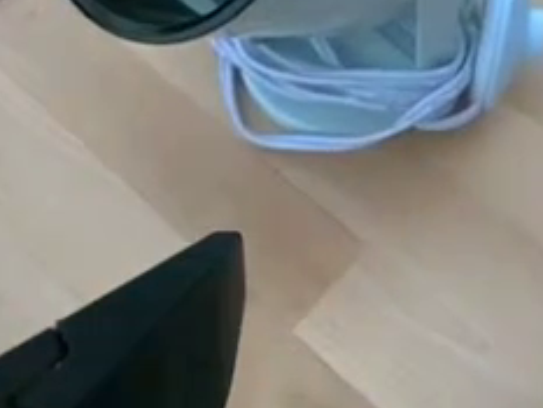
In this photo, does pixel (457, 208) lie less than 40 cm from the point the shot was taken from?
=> Yes.
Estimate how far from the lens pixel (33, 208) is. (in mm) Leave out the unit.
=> 345
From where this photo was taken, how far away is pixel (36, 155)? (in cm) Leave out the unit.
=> 35.8
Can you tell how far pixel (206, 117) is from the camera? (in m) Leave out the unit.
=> 0.354
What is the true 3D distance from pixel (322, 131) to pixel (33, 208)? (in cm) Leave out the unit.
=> 12.9
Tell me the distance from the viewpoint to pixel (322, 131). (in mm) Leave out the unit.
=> 326
